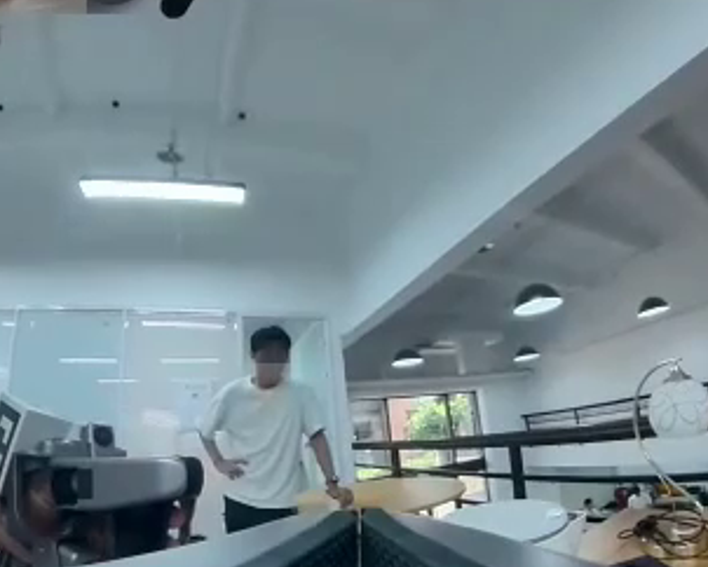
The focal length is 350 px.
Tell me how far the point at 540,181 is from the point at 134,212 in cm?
370.8

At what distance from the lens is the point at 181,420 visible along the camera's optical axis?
285.3cm

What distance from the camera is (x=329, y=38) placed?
2446 millimetres

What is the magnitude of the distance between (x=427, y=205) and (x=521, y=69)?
107.6 cm

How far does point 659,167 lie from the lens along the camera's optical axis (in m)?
3.564

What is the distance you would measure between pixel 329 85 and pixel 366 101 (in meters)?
0.368

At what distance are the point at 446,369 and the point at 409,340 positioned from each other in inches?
35.88

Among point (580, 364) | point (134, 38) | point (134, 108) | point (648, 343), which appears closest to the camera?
point (134, 38)

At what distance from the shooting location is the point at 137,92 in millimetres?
2504

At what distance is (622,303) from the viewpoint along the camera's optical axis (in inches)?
221.77

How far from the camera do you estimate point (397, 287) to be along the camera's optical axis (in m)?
2.826

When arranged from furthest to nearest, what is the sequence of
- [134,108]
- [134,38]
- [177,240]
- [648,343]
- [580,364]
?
[580,364], [648,343], [177,240], [134,108], [134,38]

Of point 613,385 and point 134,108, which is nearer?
point 134,108

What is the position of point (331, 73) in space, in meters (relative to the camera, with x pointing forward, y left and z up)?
(2.712, 0.177, 1.698)

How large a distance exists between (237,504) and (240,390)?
554 mm

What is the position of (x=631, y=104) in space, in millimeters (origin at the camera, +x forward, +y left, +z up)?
(1158, -1095, 754)

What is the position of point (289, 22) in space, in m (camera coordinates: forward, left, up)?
(2.290, 0.452, 1.886)

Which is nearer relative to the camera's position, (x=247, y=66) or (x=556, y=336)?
(x=247, y=66)

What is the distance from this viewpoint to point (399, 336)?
6297 millimetres

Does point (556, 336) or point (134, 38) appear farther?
point (556, 336)

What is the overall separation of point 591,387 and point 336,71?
22.984 feet

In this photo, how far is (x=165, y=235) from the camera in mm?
3520

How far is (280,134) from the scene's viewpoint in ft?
10.342
